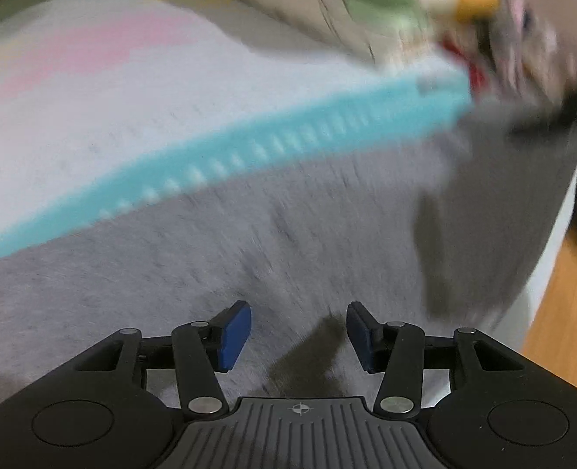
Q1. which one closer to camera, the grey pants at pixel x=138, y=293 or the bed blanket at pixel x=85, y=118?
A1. The grey pants, it seems.

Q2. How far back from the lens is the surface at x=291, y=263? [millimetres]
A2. Depth: 169 mm.

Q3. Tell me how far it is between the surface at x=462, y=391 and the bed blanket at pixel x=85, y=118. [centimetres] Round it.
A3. I get 30 cm.

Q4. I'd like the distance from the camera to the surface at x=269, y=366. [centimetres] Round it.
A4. Somewhere near 14 cm.

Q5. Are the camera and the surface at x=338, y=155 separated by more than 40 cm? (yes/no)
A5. no

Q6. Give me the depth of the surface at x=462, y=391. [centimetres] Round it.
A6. 6 cm from the camera.

